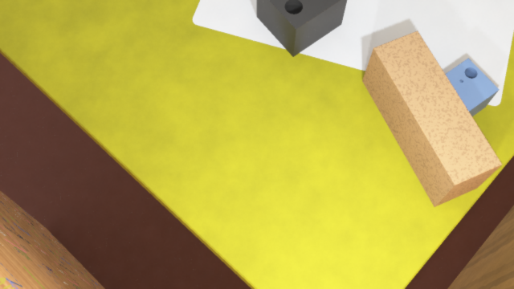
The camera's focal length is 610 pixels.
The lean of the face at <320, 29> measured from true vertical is 0 deg.
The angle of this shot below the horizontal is 67 deg.
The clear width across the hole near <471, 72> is 1.7 centimeters.
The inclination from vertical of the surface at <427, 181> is 0 deg.
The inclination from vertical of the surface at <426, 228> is 90 deg.
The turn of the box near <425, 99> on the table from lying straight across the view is 66 deg.
